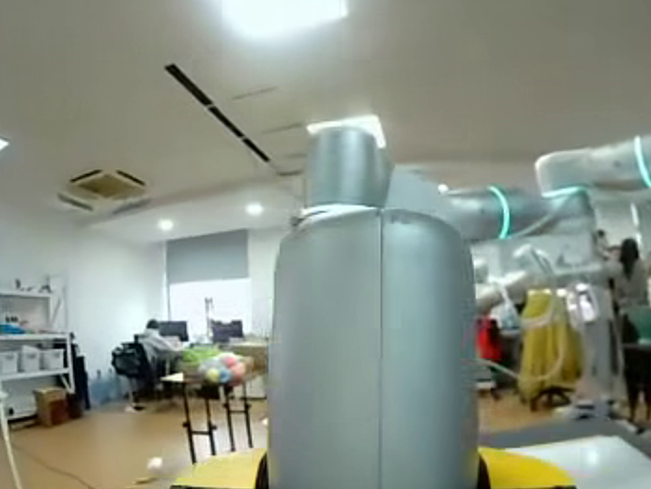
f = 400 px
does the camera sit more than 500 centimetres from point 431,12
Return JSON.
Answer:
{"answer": false}
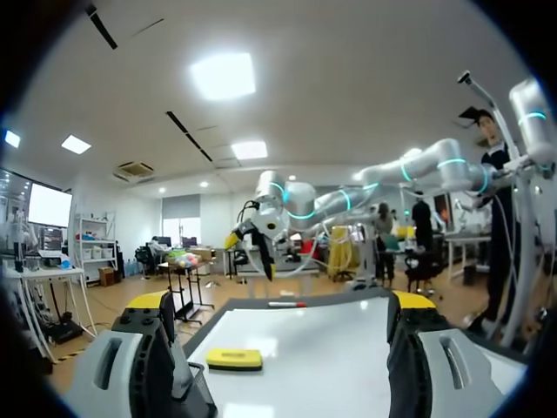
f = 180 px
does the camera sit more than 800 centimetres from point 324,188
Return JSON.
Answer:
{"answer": false}
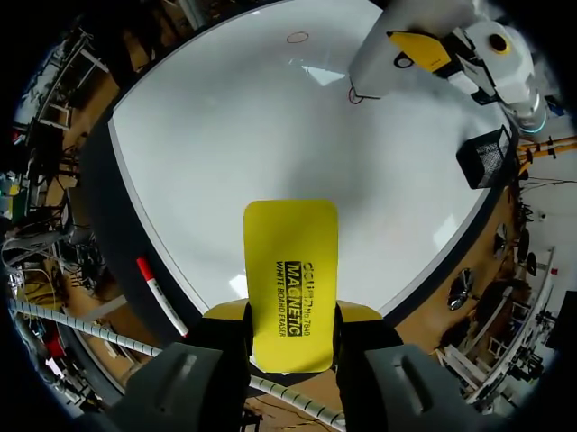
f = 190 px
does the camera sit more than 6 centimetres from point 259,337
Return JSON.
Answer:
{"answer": true}
